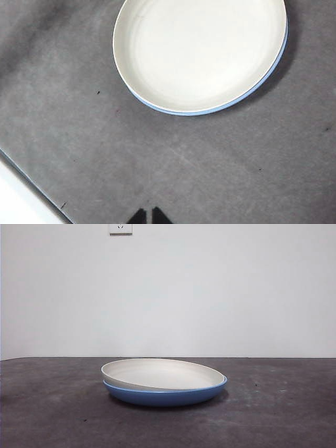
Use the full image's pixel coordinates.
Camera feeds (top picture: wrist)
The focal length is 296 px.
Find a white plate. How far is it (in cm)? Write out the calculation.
Pixel: (199, 46)
Edges: (113, 52), (282, 52)
Size in pixels = 282 − 113 = 169 px
True size ≈ 20.3 cm
Distance from the camera = focal length × true size / size in pixels = 296 × 20.3 / 169 = 35.6 cm
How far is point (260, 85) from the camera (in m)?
0.34
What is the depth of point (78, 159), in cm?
39.0
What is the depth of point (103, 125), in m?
0.39
